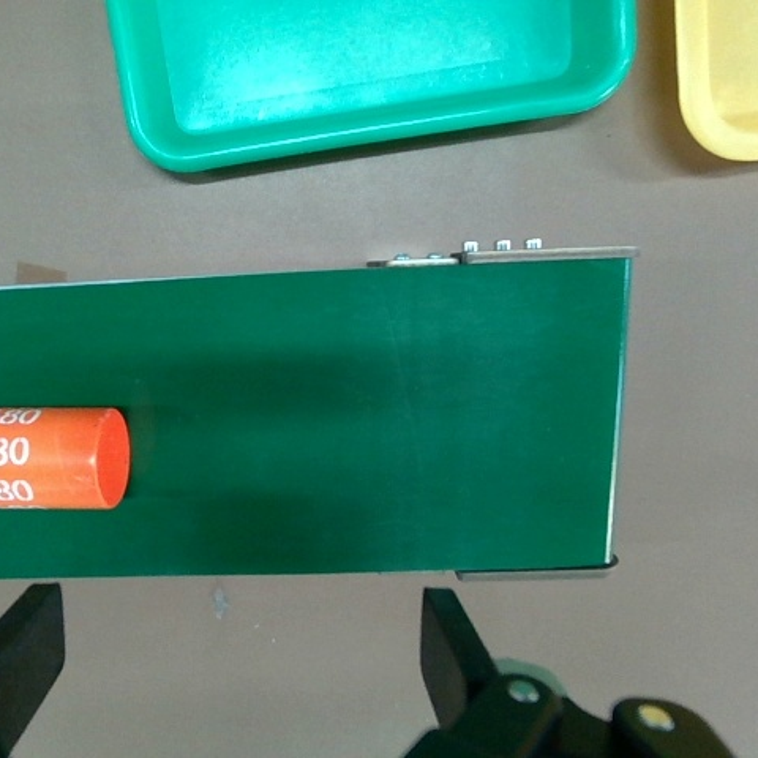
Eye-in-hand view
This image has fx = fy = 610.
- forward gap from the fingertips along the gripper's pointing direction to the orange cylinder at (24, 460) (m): 0.106
